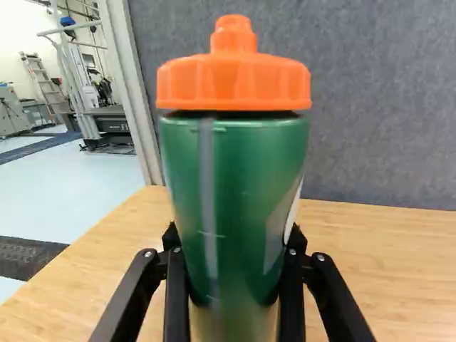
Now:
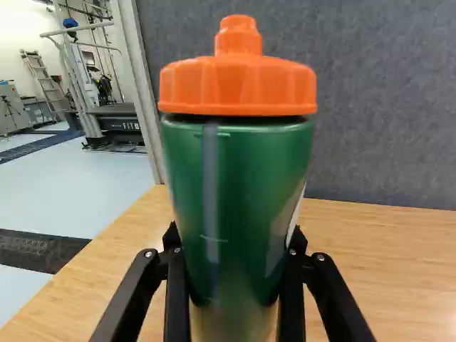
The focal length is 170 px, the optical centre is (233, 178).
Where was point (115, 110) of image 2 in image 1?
[112, 110]
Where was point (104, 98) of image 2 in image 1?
[104, 101]
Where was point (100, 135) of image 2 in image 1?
[98, 136]
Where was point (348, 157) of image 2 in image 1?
[386, 150]
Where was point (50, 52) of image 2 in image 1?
[49, 54]
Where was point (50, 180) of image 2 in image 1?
[44, 183]
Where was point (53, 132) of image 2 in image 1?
[52, 135]
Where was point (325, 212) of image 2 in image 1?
[361, 220]
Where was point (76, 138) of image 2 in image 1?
[74, 140]
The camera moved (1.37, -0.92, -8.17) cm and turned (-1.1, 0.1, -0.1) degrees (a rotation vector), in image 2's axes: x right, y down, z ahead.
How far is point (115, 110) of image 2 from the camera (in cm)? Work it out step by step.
Match in image 1: (112, 110)
Lens distortion: small
With the camera's turn undone = (112, 110) rotated by (1.1, -0.1, 0.1) degrees = (111, 106)
Disparity in x = 111 - 115 = -4 px, too small to triangulate
Estimated depth ~ 229.1 cm
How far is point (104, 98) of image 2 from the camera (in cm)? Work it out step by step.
Match in image 1: (104, 101)
Lens distortion: small
With the camera's turn undone = (104, 101) rotated by (1.1, -0.1, 0.1) degrees = (103, 97)
Disparity in x = 103 - 104 = -1 px, too small to triangulate
Estimated depth ~ 475.5 cm
